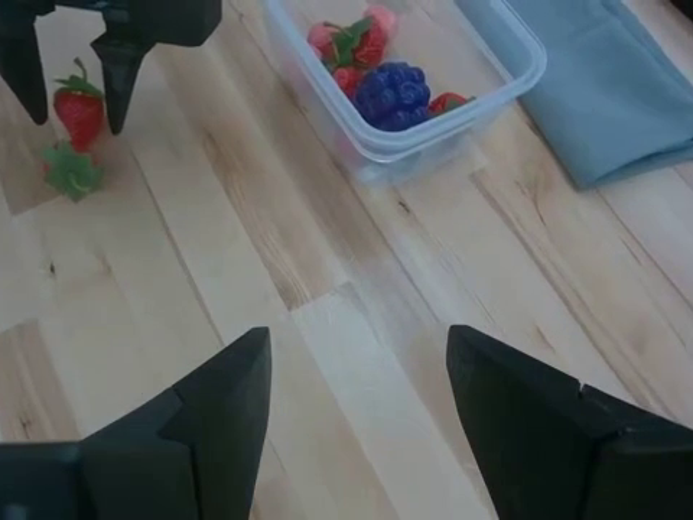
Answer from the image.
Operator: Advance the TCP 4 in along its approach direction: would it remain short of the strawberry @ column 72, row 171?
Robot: Yep
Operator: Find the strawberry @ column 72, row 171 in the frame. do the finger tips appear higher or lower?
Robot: Lower
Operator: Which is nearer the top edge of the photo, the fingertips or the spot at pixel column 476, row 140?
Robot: The spot at pixel column 476, row 140
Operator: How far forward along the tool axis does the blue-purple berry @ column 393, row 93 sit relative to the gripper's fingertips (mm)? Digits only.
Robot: 215
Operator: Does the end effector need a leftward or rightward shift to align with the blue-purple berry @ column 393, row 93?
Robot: right
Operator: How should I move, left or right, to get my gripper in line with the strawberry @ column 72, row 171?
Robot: left
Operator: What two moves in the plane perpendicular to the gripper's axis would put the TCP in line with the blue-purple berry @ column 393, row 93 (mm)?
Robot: 36 right and 52 up
